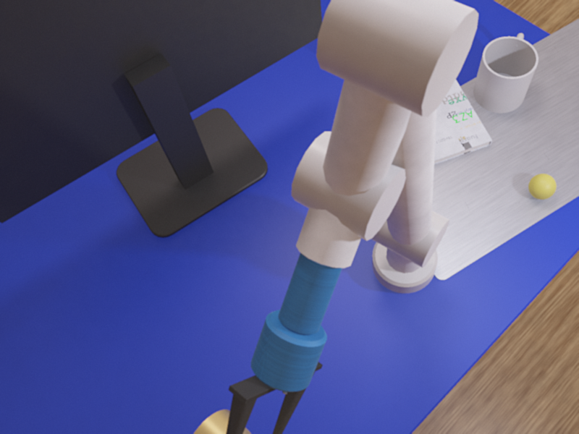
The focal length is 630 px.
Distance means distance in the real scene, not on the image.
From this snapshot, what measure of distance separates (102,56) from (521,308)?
661 mm

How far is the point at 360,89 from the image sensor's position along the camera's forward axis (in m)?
0.420

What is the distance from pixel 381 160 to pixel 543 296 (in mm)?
1350

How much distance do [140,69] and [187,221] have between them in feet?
0.928

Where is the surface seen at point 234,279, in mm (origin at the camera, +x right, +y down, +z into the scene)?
(-84, 96, 958)

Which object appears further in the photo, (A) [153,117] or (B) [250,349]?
(B) [250,349]

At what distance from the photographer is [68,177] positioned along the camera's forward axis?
0.882 metres

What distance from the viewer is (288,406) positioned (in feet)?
2.215

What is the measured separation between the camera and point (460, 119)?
3.372 feet

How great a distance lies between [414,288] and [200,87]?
1.383 ft

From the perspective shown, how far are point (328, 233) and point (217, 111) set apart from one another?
0.593m

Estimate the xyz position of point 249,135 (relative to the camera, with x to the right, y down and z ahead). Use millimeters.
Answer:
(-69, -139, 1072)

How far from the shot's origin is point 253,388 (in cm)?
59.5

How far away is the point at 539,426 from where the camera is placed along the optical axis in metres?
1.525

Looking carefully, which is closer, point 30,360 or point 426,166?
point 426,166

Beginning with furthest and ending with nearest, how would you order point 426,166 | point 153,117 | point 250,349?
point 250,349, point 153,117, point 426,166

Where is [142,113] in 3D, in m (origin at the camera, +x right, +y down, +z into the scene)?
(-0.204, -0.144, 0.871)

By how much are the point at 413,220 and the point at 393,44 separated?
0.353 meters

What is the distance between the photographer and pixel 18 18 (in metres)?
0.655

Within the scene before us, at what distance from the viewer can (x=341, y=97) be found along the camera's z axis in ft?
1.480

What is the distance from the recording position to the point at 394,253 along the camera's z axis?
2.802 ft

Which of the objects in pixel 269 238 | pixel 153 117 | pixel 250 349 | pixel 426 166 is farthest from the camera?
pixel 269 238
